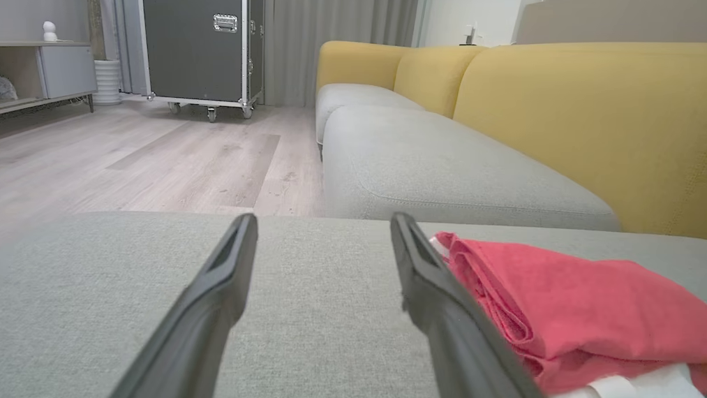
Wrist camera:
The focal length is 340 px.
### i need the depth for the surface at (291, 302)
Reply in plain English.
I'd say 27 cm.

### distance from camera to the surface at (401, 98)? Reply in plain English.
It's 212 cm away.

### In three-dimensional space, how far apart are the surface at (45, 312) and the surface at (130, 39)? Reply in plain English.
Approximately 380 cm.

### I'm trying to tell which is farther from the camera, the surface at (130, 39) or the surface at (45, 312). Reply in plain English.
The surface at (130, 39) lies farther out.

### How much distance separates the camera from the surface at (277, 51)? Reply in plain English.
334 cm or so.

